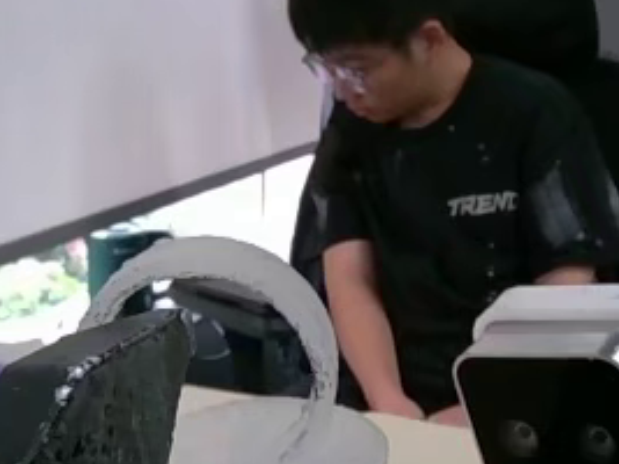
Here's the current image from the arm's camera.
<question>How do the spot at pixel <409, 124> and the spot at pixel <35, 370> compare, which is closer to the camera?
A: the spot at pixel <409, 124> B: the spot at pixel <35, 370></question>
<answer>B: the spot at pixel <35, 370></answer>
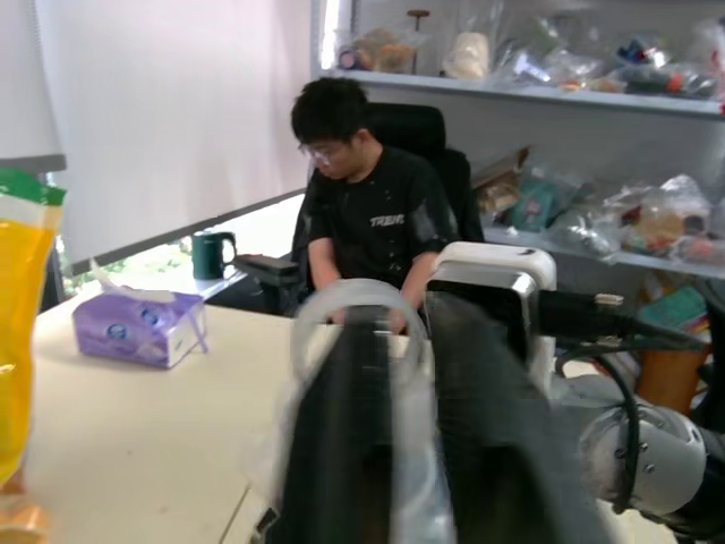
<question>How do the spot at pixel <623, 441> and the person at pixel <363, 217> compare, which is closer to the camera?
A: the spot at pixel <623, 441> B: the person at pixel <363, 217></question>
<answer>A: the spot at pixel <623, 441></answer>
